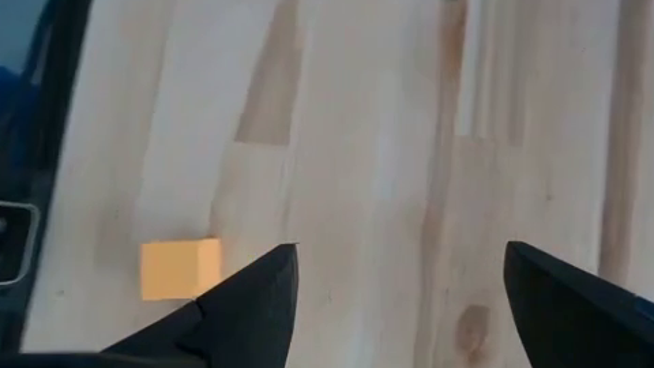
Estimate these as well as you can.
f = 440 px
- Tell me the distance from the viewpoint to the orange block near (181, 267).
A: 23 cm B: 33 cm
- A: 23 cm
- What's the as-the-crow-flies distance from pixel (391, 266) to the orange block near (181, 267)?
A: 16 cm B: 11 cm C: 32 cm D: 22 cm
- B: 11 cm
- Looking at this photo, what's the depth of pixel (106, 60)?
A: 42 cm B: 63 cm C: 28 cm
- C: 28 cm
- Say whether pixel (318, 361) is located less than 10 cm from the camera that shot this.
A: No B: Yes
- A: No
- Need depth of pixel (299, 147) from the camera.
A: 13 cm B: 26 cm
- B: 26 cm
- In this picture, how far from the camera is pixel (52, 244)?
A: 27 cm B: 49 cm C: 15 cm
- A: 27 cm
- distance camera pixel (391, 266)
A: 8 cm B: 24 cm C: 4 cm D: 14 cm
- B: 24 cm
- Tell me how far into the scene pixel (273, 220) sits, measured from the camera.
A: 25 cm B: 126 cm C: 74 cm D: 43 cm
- A: 25 cm
